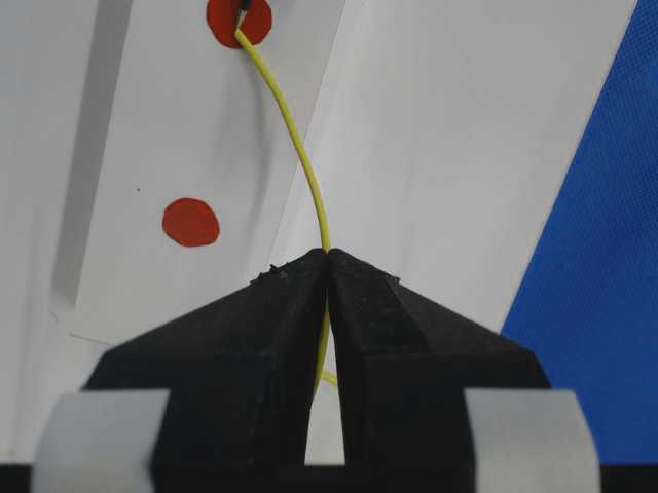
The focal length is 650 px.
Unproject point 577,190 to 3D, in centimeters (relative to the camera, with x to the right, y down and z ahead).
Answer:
(9.0, -1.8, 22.6)

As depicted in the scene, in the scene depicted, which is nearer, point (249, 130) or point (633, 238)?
point (249, 130)

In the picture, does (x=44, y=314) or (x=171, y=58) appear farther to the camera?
(x=44, y=314)

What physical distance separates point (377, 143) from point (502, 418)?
148mm

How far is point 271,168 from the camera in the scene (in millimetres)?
191

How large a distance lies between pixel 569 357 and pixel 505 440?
7.86 inches

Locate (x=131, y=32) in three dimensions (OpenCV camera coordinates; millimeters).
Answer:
(-50, -56, 175)

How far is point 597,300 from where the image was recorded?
9.48 inches

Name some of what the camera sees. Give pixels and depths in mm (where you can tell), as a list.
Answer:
- board [191, 222]: 195 mm
- solder [301, 154]

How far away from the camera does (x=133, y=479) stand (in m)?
0.062

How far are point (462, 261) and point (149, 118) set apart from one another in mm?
111

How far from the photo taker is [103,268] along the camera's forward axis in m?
0.200

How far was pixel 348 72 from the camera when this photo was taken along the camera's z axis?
0.655ft

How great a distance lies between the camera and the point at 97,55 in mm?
193

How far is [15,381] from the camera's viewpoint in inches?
9.09

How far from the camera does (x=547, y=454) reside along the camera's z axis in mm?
64

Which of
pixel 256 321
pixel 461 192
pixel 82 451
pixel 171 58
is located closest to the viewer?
pixel 82 451

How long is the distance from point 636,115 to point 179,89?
15.0 centimetres
